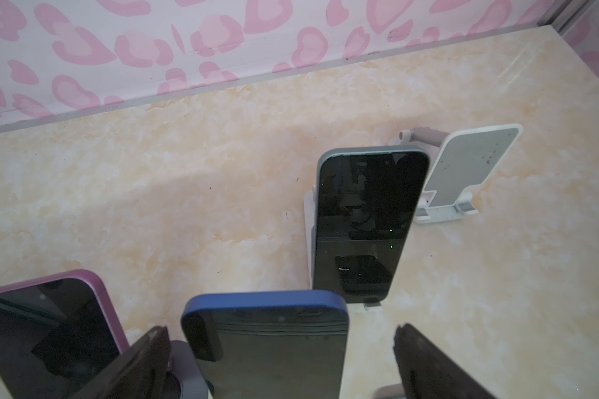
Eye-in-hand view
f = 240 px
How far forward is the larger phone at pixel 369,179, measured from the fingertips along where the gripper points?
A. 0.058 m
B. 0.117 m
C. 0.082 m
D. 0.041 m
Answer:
C
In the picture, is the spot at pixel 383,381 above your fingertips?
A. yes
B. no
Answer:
B
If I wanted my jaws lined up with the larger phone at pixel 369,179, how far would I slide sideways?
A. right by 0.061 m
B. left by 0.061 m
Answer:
A
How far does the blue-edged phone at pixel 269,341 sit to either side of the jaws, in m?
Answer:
Left by 0.003 m
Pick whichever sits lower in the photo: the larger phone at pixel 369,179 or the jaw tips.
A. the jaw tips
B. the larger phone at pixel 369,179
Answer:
A
